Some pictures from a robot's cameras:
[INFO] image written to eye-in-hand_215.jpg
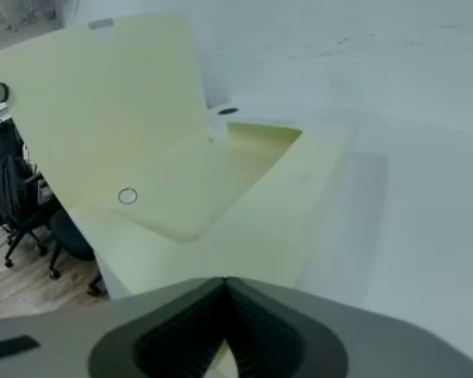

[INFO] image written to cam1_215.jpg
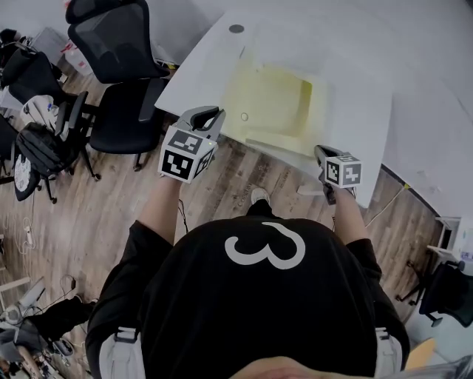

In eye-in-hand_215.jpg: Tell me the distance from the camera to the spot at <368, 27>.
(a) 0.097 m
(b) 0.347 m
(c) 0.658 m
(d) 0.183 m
(b)
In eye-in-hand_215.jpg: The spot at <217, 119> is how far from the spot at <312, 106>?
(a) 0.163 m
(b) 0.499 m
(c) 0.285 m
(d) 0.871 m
(c)
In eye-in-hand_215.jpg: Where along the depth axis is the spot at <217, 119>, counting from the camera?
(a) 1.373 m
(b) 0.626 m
(b)
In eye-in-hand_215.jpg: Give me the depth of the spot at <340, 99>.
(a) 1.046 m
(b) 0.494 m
(b)
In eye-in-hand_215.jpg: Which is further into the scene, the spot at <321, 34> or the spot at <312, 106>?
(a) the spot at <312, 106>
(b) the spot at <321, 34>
(a)
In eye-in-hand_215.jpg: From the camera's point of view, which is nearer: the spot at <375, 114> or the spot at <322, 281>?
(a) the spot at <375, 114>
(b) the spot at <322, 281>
(b)
